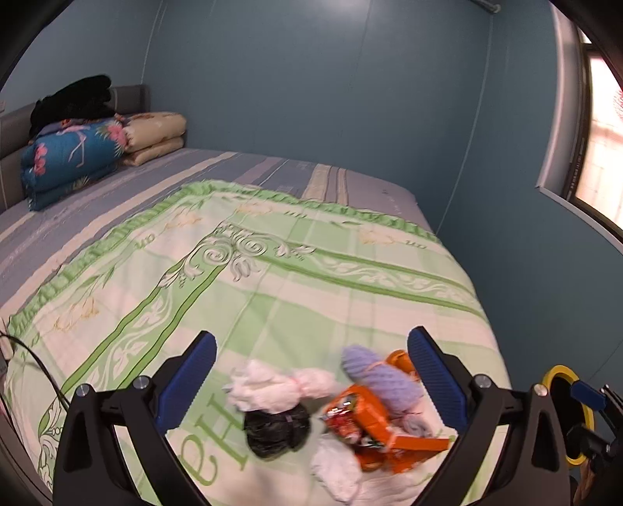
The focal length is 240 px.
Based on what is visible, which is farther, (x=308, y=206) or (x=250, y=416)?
(x=308, y=206)

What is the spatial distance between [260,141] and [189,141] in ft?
2.093

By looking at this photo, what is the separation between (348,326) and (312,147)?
55.97 inches

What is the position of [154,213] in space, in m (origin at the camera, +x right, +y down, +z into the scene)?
(-0.455, -0.149, 0.572)

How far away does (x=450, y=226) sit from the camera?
1.423 m

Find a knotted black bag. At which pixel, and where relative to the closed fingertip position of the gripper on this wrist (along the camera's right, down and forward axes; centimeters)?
(277, 432), offset (-3.3, 12.6, 5.6)

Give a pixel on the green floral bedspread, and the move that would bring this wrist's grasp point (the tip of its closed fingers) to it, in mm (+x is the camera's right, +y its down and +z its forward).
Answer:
(195, 292), offset (-205, 14, 253)

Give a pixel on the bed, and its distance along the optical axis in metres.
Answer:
(273, 280), 0.442 metres

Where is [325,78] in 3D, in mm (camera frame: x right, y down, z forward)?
(90, -1199, 1201)

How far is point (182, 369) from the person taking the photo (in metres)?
0.077

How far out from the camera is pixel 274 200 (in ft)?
2.463

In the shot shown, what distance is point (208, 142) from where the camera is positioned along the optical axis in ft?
5.112

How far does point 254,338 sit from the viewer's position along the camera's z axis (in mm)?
337

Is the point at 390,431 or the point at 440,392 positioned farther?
the point at 390,431

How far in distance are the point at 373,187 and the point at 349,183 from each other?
0.144m

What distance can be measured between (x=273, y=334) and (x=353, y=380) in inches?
5.37

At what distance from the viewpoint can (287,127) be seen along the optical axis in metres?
1.433

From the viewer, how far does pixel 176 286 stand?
1.254 feet

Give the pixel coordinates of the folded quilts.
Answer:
(74, 160)

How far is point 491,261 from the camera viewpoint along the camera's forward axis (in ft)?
2.985

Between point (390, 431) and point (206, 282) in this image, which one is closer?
point (390, 431)
